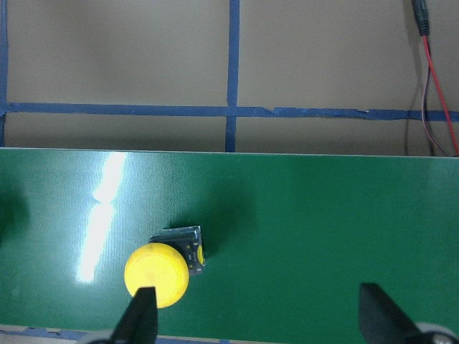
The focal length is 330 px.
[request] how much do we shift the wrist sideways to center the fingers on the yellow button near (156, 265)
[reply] left 0.063 m
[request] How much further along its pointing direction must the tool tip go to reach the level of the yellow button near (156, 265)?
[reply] approx. 0.064 m
